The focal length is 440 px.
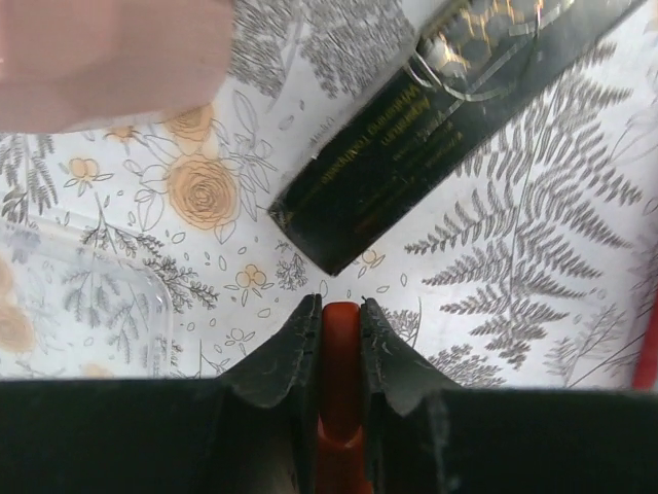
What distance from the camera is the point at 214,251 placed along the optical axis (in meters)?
0.244

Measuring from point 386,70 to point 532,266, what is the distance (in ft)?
0.375

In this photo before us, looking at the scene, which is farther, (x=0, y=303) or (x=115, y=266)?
(x=0, y=303)

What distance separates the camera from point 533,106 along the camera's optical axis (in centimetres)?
18.4

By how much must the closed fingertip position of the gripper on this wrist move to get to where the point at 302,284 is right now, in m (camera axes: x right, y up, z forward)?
(-0.018, 0.000, 0.091)

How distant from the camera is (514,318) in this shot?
22.1cm

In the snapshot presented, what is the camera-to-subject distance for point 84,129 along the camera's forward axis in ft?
0.526

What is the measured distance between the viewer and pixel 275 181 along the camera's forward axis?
22.2 cm

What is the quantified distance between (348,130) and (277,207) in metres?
0.041

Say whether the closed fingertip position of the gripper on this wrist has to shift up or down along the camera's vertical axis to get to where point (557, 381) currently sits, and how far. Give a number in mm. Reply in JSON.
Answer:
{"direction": "down", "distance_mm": 51}

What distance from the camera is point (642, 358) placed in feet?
0.678

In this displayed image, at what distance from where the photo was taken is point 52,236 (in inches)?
10.41

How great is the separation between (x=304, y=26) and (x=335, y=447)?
0.552 feet

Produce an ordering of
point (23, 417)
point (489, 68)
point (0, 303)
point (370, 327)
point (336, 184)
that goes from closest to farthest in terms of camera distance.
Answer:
point (23, 417) < point (370, 327) < point (489, 68) < point (336, 184) < point (0, 303)

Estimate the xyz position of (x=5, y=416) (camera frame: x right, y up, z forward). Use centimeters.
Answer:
(-2.4, -1.3, 3.4)

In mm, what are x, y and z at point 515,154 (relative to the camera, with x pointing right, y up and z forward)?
(83, 41, 193)

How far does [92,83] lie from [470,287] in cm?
18.0

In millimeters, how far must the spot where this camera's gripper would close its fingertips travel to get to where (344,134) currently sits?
61

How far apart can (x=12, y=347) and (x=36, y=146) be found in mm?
149

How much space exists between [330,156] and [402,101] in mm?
32

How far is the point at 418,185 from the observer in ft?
0.525

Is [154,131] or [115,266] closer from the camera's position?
[154,131]

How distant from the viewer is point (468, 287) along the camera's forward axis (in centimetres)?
22.0

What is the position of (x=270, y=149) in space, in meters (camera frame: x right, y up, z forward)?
(-0.028, 0.047, 0.217)

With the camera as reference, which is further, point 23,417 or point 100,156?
point 100,156

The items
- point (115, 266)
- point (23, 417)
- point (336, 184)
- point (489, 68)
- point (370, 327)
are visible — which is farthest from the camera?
point (115, 266)

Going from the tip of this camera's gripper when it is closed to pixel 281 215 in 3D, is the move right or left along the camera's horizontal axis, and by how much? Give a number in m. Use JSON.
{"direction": "left", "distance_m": 0.022}
